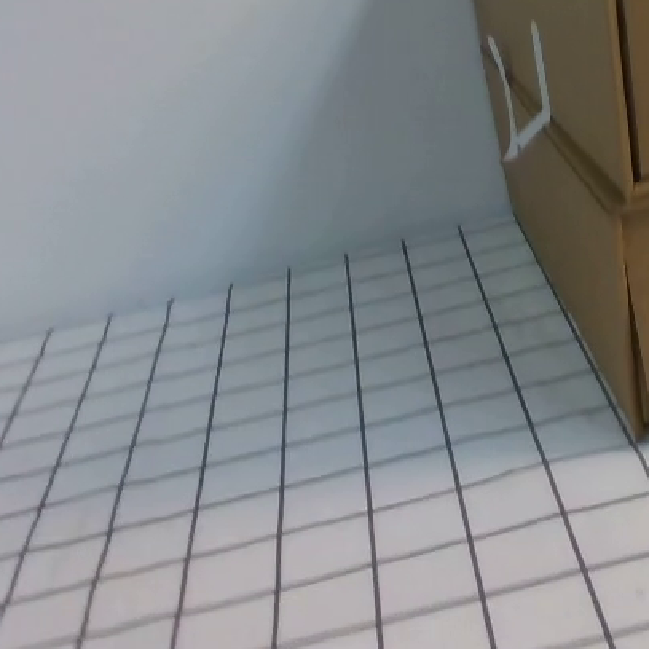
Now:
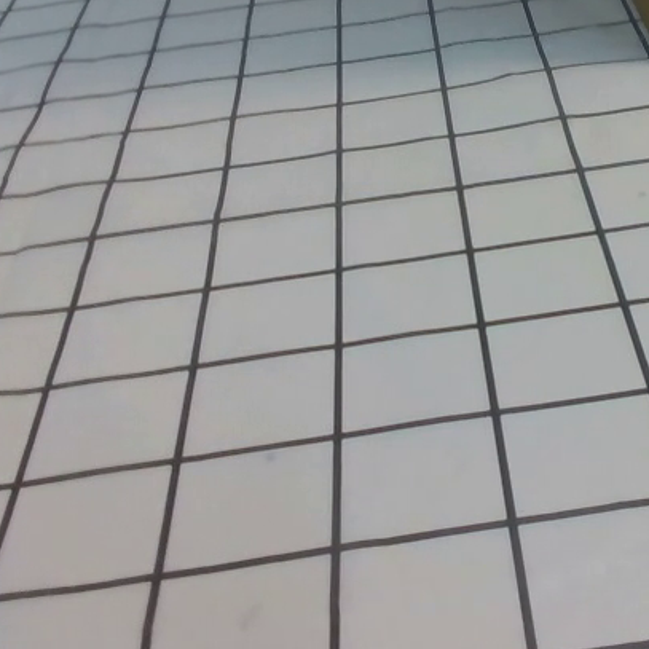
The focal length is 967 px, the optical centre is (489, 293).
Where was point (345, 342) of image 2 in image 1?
out of view
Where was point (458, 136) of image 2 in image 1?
[475, 539]
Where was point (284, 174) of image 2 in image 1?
[329, 593]
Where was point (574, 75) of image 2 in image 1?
[569, 467]
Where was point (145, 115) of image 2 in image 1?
[203, 538]
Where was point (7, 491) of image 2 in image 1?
out of view
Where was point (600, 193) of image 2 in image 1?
[604, 594]
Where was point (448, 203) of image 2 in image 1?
[474, 615]
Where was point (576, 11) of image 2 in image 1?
[563, 399]
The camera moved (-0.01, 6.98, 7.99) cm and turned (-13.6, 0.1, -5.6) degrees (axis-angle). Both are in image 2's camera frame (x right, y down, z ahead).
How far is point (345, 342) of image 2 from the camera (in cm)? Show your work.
Match in image 1: out of view, so can't triangulate
Depth: about 31.5 cm
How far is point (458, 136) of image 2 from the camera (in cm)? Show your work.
Match in image 1: (475, 539)
Lens distortion: small
Corrected for the turn = (475, 539) rotated by (13.6, -0.1, 5.6) degrees = (462, 302)
Parallax in y = 302 - 136 = 166 px
Pixels from centre = 302 - 293 = 9 px
Depth = (focal length * move down - pixels from centre * move ahead) / parallax = (967 * 6.98 - 9 * 7.99) / 166 = (6749.66 - 71.91) / 166 = 6677.75 / 166 = 40.2 cm
